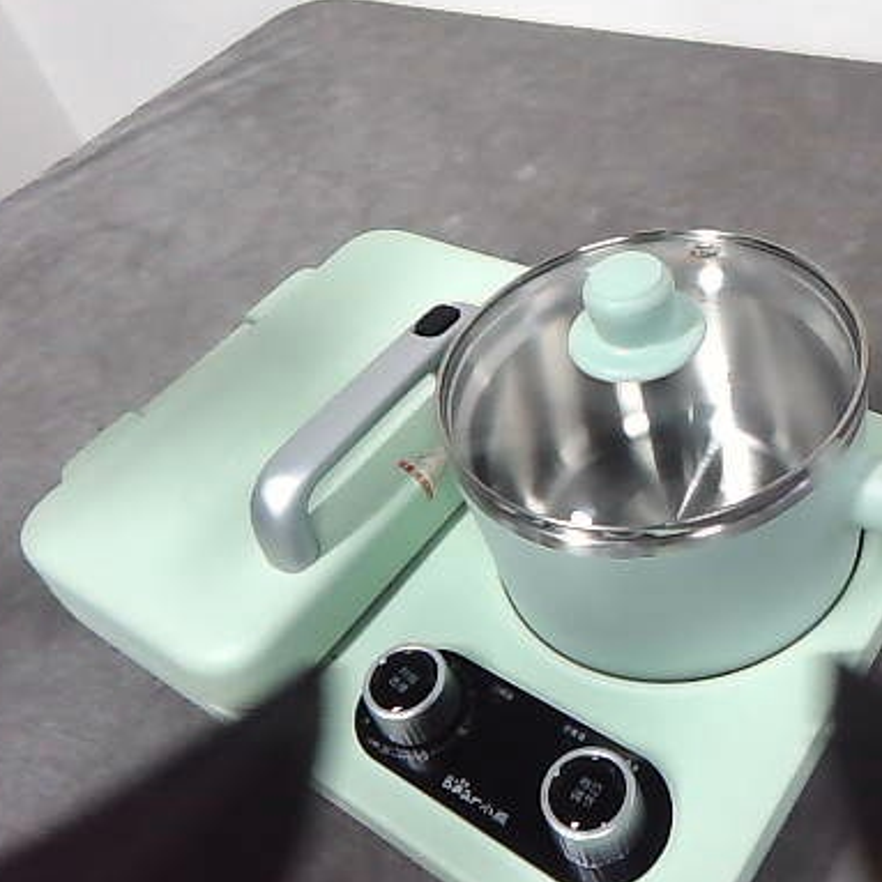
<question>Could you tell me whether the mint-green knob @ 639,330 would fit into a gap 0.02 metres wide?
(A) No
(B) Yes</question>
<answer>(A)</answer>
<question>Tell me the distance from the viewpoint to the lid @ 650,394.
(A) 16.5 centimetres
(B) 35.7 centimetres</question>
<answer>(B)</answer>
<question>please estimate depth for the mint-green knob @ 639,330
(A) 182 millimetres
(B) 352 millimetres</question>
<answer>(B)</answer>
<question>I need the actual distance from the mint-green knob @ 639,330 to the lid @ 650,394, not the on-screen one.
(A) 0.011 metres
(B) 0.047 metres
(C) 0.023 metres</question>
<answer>(C)</answer>
